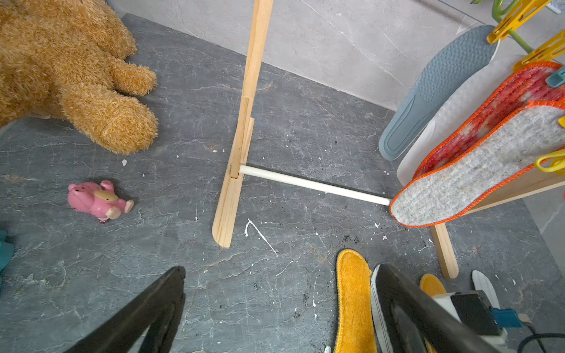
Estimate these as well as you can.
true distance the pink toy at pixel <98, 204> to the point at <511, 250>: 77.9 cm
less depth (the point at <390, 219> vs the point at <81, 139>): the point at <81, 139>
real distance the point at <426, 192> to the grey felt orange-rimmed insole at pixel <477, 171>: 6.7 cm
